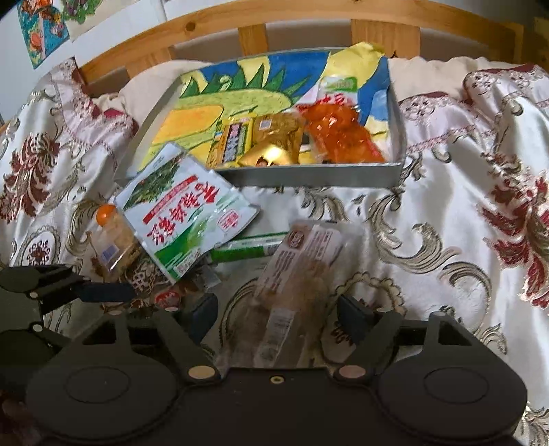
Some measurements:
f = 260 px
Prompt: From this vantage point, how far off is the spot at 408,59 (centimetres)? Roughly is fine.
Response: 31 cm.

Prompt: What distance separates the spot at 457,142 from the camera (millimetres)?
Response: 207 mm.

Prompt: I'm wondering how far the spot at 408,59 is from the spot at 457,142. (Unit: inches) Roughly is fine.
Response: 9 in.

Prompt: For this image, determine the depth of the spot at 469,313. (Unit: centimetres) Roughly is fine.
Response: 12 cm.

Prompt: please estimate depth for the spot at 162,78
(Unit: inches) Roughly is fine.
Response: 15 in.

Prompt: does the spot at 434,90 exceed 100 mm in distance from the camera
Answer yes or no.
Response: Yes.

